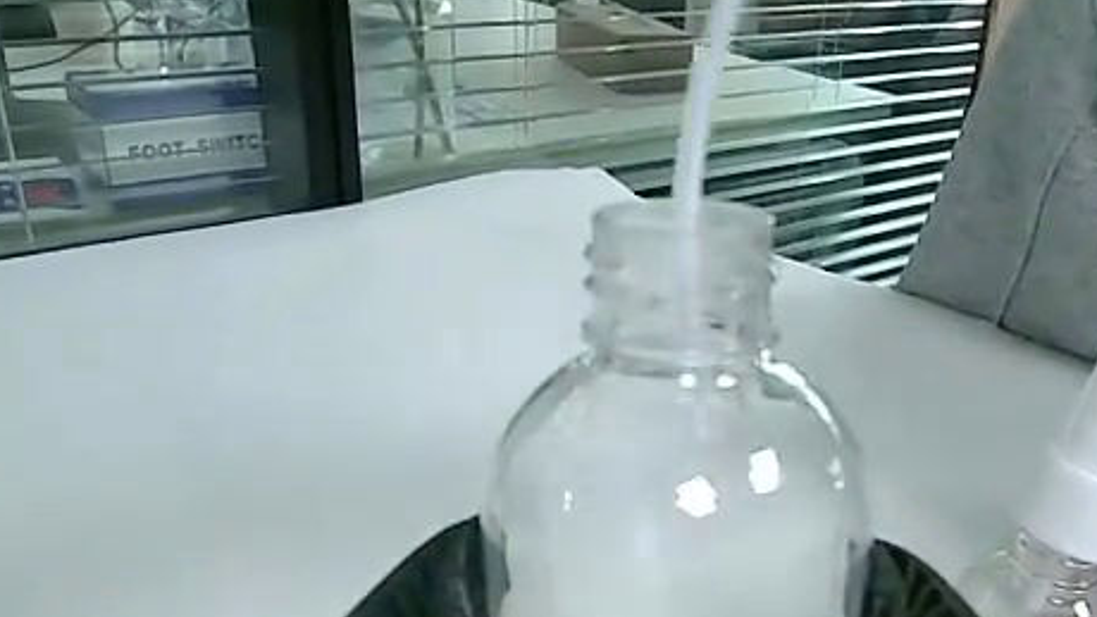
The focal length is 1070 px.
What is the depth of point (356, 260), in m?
0.594
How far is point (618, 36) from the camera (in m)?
0.845
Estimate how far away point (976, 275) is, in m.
0.534
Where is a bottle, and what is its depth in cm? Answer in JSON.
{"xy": [676, 522], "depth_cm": 11.7}
